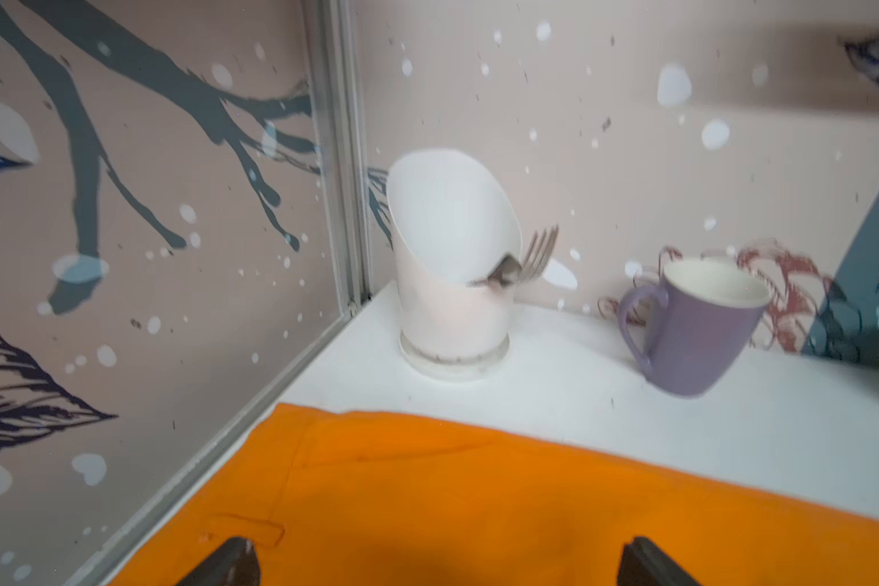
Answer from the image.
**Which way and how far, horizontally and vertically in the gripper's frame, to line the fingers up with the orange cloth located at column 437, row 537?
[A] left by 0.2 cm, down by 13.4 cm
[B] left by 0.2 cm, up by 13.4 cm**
A

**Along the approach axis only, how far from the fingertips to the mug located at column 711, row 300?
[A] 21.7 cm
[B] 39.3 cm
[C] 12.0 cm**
A

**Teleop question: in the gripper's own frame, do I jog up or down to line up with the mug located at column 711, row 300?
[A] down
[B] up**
A

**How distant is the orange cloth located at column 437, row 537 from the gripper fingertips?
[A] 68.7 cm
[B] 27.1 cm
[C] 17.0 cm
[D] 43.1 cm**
C

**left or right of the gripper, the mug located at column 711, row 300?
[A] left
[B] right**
B

